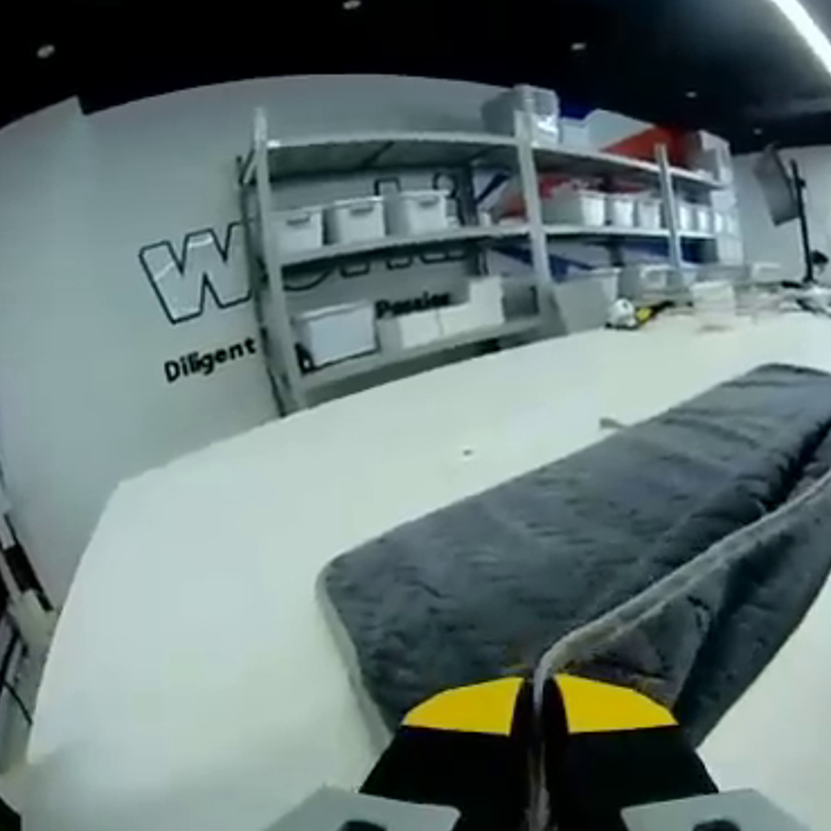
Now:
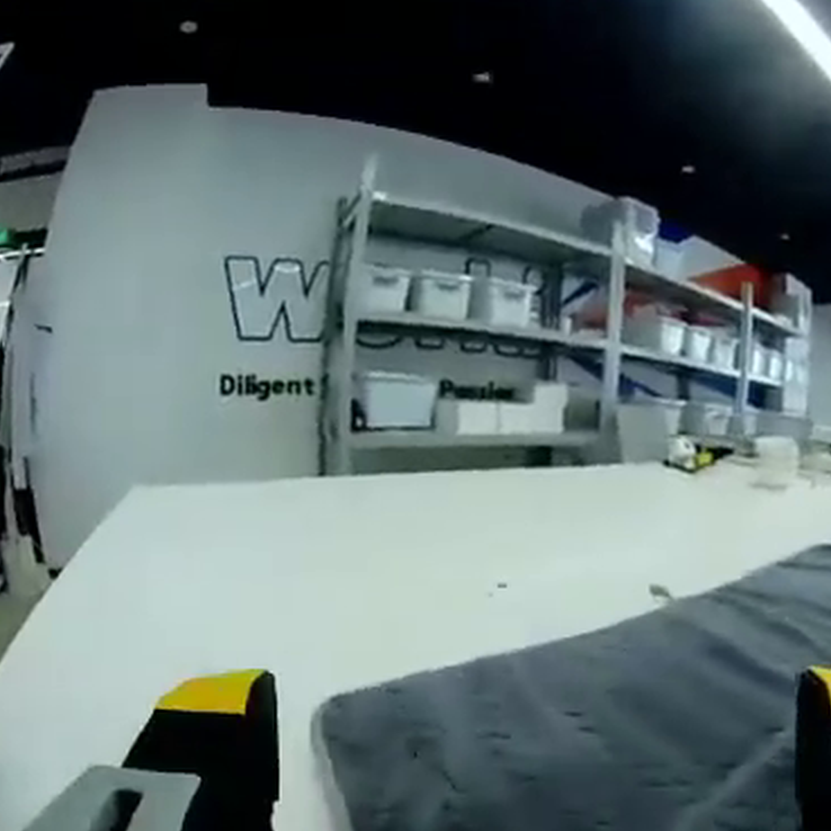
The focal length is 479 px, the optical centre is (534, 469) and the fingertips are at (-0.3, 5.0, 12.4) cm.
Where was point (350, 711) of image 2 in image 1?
[346, 566]
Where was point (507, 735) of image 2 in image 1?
[480, 549]
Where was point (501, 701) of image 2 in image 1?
[474, 528]
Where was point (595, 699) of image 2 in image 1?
[557, 510]
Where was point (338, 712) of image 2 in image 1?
[337, 570]
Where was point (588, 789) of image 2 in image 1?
[557, 574]
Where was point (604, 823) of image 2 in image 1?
[562, 596]
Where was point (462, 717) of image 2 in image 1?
[442, 545]
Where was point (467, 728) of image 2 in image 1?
[446, 551]
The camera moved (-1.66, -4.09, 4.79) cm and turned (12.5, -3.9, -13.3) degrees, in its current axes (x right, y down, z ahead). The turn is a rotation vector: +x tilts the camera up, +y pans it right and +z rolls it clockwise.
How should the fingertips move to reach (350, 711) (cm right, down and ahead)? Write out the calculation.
Same point in image 1: (346, 566)
Lens distortion: too large to triangulate
Estimated depth ≈ 24.4 cm
Right of the camera ≈ -11.0 cm
Down from the camera ≈ 14.4 cm
Offset = (right, down, depth) - fingertips = (-11.0, 14.4, 24.4) - (-0.3, 5.0, 12.4) = (-10.7, 9.4, 12.0) cm
Between the fingers? no
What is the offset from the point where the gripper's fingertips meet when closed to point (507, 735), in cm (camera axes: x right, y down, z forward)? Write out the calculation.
Same point in image 1: (480, 549)
Lens distortion: too large to triangulate
Estimated depth ≈ 24.4 cm
Right of the camera ≈ -1.5 cm
Down from the camera ≈ 15.2 cm
Offset = (right, down, depth) - fingertips = (-1.5, 15.2, 24.4) - (-0.3, 5.0, 12.4) = (-1.2, 10.2, 12.0) cm
Between the fingers? no
